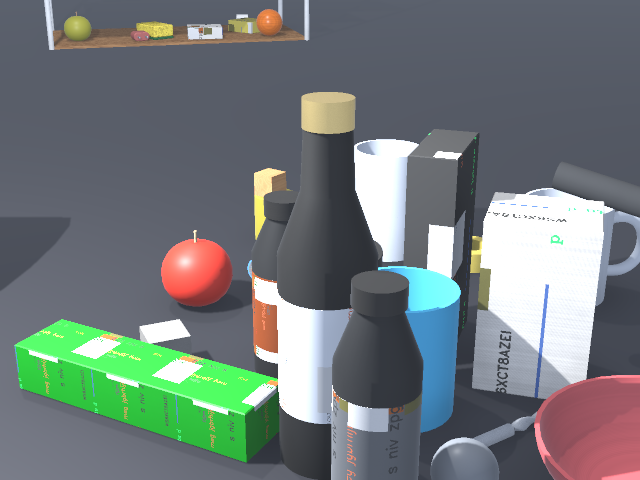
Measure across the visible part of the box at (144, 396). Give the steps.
Actual size ≈ 5.9 cm
Opposite edges: (136, 426), (158, 346)
Size in the image = √((158 - 136)² + (426 - 346)²) = 83 px
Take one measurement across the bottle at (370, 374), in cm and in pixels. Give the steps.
Actual size ≈ 4.7 cm
Opposite edges: (332, 374), (422, 375)
Size in the image = √((422 - 332)² + (375 - 374)²) = 90 px
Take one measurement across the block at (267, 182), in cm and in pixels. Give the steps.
Actual size ≈ 3.1 cm
Opposite edges: (254, 182), (285, 182)
Size in the image = 285 - 254 = 31 px
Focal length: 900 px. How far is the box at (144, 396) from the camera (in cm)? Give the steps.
Distance = focal length · actual size / size in the image = 900 · 5.9 / 83 = 64.0 cm
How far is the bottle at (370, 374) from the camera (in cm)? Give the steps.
Distance = focal length · actual size / size in the image = 900 · 4.7 / 90 = 47.0 cm
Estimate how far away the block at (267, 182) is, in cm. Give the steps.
Distance = focal length · actual size / size in the image = 900 · 3.1 / 31 = 90.0 cm
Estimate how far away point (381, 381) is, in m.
0.45
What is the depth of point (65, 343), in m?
0.64
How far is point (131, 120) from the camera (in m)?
1.44
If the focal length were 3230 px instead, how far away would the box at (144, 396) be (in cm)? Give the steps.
Distance = focal length · actual size / size in the image = 3230 · 5.9 / 83 = 229.6 cm
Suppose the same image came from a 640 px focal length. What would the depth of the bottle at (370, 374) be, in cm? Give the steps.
Distance = focal length · actual size / size in the image = 640 · 4.7 / 90 = 33.4 cm
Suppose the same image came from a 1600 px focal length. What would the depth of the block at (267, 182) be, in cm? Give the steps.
Distance = focal length · actual size / size in the image = 1600 · 3.1 / 31 = 160.0 cm
